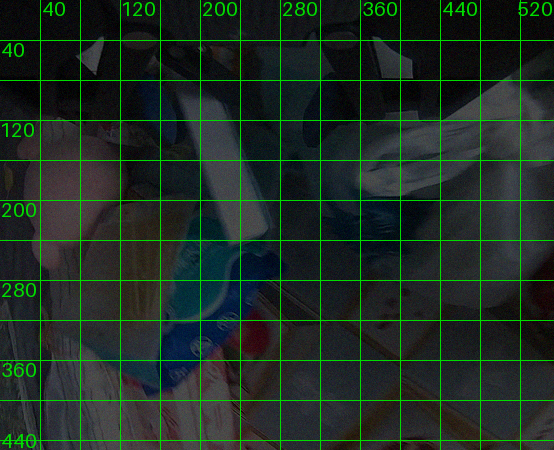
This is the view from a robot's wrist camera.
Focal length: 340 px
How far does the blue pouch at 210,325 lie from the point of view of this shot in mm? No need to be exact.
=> 209 mm
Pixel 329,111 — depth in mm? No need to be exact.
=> 100 mm
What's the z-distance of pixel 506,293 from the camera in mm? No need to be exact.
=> 158 mm
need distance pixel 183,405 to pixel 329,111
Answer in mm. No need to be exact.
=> 247 mm
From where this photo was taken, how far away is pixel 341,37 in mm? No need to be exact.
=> 61 mm
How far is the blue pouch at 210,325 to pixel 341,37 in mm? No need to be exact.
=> 189 mm
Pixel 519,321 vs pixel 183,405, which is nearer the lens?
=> pixel 519,321
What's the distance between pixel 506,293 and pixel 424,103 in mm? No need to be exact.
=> 137 mm
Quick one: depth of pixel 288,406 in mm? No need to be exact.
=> 266 mm
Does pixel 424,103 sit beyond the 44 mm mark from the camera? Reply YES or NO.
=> YES
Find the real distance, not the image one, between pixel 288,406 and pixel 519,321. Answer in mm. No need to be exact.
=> 202 mm
